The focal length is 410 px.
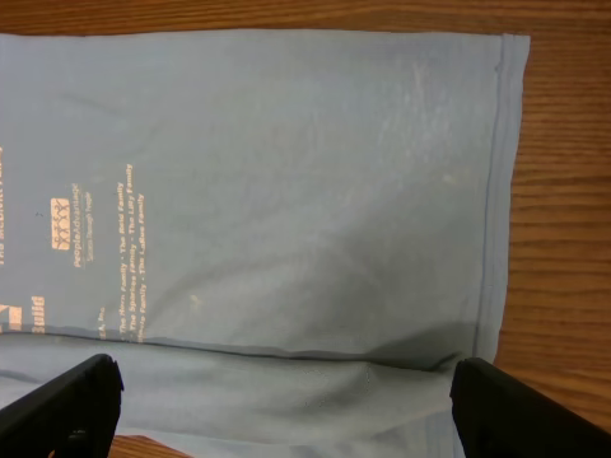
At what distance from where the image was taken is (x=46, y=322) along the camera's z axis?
32.0 cm

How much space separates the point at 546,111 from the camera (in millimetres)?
255

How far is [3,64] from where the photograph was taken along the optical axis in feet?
1.077

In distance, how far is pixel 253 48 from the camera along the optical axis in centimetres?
28.9

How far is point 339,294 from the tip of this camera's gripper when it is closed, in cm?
18.6

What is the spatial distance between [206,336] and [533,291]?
21.7cm

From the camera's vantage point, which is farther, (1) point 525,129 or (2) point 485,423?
(1) point 525,129

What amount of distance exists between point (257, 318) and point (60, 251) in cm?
17.0

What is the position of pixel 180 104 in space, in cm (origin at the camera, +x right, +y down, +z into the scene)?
(-9.3, -9.2, 29.9)

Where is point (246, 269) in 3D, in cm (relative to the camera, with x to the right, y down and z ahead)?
(-4.2, 2.8, 29.0)

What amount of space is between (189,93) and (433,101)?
17.1 centimetres

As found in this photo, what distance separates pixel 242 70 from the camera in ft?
0.954

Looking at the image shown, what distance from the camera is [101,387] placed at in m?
0.084

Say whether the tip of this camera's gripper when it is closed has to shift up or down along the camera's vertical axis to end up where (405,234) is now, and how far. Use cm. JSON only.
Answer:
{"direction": "up", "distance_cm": 3.1}

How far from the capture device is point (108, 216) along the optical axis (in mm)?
310

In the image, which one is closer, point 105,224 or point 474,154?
point 474,154

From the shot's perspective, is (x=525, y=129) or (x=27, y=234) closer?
(x=525, y=129)

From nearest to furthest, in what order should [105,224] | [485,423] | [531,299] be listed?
[485,423] < [531,299] < [105,224]

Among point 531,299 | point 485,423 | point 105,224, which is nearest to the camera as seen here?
point 485,423

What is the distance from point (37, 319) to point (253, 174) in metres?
0.215

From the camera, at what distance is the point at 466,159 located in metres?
0.264

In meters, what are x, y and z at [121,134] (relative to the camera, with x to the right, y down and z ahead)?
(-0.141, -0.073, 0.308)

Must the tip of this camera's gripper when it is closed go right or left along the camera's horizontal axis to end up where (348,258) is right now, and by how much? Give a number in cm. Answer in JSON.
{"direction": "right", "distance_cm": 3.3}

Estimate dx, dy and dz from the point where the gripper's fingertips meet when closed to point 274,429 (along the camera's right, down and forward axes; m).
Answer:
(-0.017, 0.105, 0.191)

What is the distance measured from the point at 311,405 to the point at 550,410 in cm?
23.4

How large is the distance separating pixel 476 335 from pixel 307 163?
0.507ft

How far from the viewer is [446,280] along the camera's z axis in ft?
0.872
